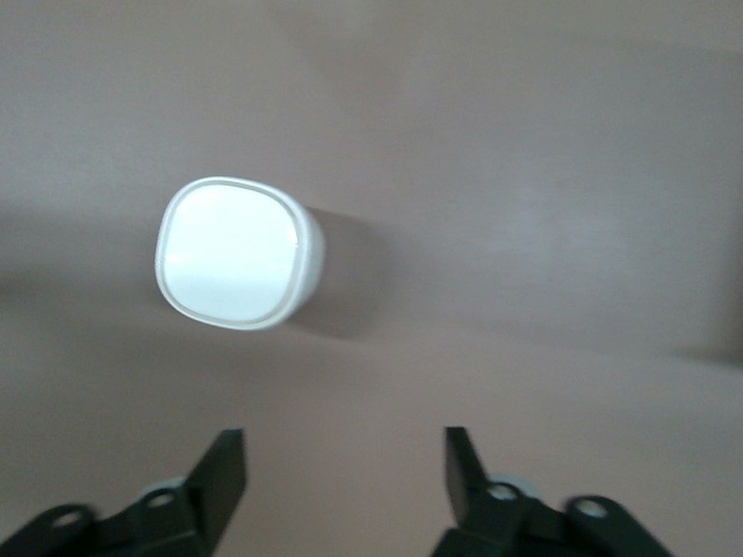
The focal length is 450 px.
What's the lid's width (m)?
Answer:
Approximately 0.131 m
